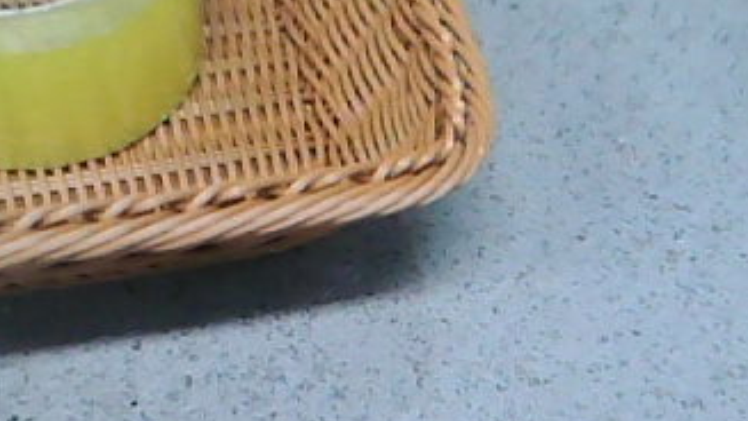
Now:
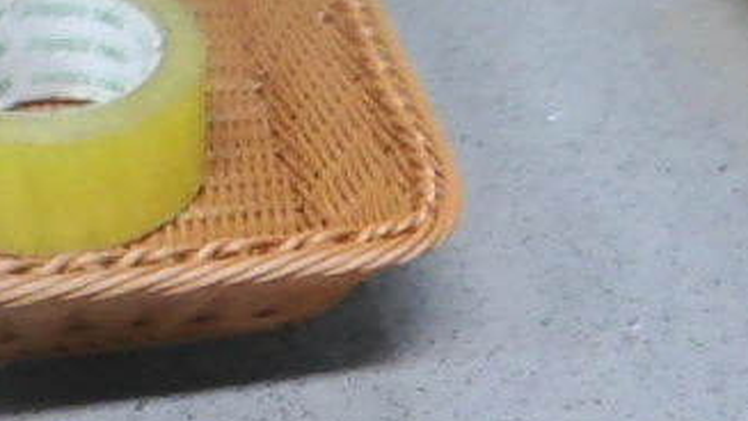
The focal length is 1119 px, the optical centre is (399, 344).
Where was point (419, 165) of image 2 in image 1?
[445, 76]
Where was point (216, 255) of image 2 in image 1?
[215, 201]
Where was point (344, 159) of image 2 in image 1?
[359, 46]
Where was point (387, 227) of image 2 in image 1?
[409, 160]
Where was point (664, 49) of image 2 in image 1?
out of view
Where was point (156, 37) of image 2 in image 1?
out of view
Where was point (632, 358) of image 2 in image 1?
[676, 278]
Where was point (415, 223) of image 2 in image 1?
[440, 153]
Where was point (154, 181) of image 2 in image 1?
[143, 83]
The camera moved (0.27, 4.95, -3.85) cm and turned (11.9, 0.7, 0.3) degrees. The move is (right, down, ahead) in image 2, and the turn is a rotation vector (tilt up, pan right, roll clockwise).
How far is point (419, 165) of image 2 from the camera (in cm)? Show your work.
Same point in image 1: (445, 76)
Lens distortion: small
Without the rotation = (445, 76) rotated by (-11.9, -0.7, -0.3) degrees = (429, 313)
Shift in y = 313 − 165 = 148 px
Pixels from centre = 313 − 344 = -31 px
Depth = (focal length × move down − pixels from centre × move ahead) ÷ shift = (1119 × 4.95 − (-31) × (-3.85)) ÷ 148 = (5539.05 − 119.35) ÷ 148 = 5419.7 ÷ 148 = 36.6 cm
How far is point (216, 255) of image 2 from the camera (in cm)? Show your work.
Same point in image 1: (215, 201)
Lens distortion: small
Without the rotation = (215, 201) rotated by (-11.9, -0.7, -0.3) degrees = (202, 435)
Shift in y = 435 − 255 = 180 px
Pixels from centre = 435 − 344 = 91 px
Depth = (focal length × move down − pixels from centre × move ahead) ÷ shift = (1119 × 4.95 − 91 × (-3.85)) ÷ 180 = (5539.05 − (-350.35)) ÷ 180 = 5889.4 ÷ 180 = 32.7 cm
